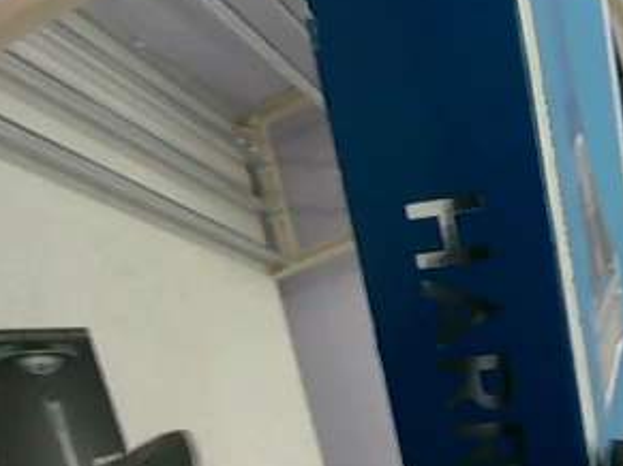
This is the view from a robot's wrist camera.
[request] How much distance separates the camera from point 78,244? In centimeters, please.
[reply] 62
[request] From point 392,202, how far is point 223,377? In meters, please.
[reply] 0.60
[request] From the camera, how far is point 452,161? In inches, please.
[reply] 5
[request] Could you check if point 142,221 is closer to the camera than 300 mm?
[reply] no
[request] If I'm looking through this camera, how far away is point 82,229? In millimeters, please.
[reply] 632
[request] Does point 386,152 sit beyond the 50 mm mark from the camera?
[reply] yes
